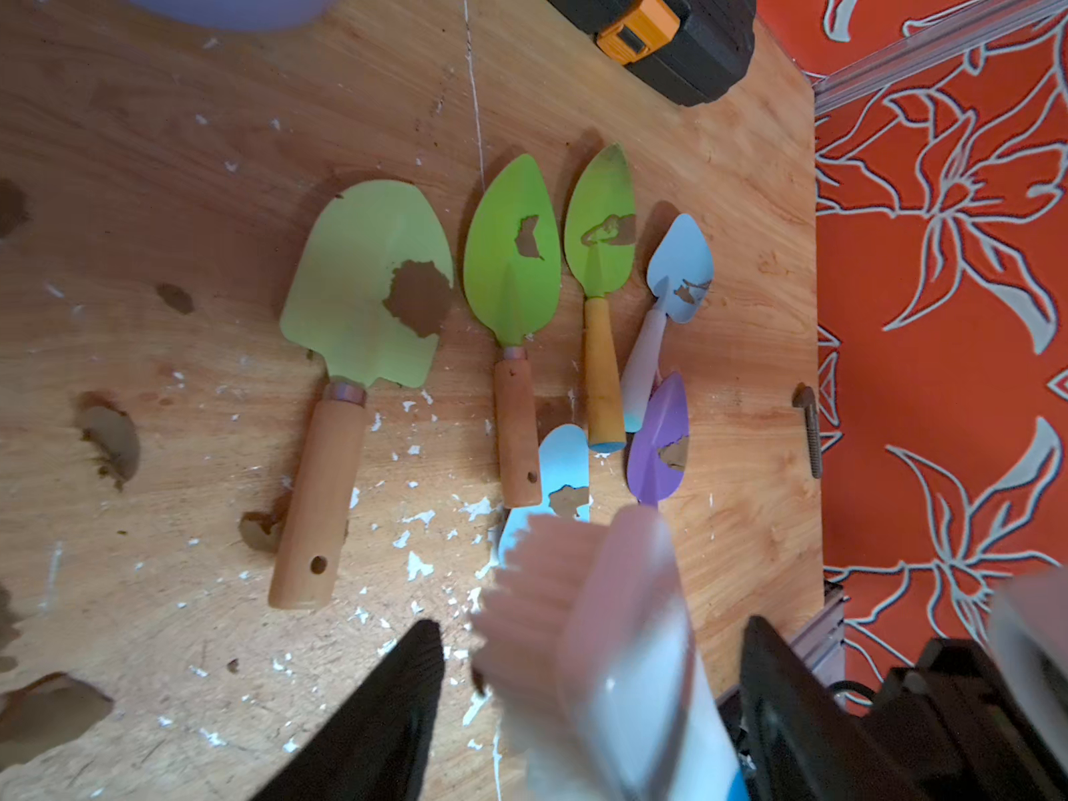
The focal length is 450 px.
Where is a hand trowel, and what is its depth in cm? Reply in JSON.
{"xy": [370, 296], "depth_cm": 22.7}
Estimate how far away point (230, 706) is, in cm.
18.6
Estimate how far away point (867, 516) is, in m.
0.677
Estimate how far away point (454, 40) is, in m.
0.264
